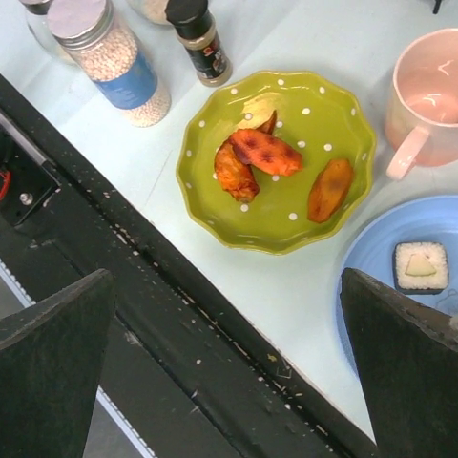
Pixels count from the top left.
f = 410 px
**Question:** Wedging a spacer between the bead-filled jar at <92, 32> and the small black-capped spice jar at <181, 19>, should it be placed just left or right of the small black-capped spice jar at <181, 19> in the image?
**Answer:** Left

**Question:** For someone behind the camera facing the same way, is the pink cup on their right-hand side?
**Answer:** Yes

**Question:** If you flipped this picture across its vertical axis, on which side of the pink cup would the small black-capped spice jar at <181, 19> be: right or left?
**Answer:** Right

**Question:** Is the pixel column number of the bead-filled jar at <92, 32> lower than that of the image's centre column?
**Answer:** Yes

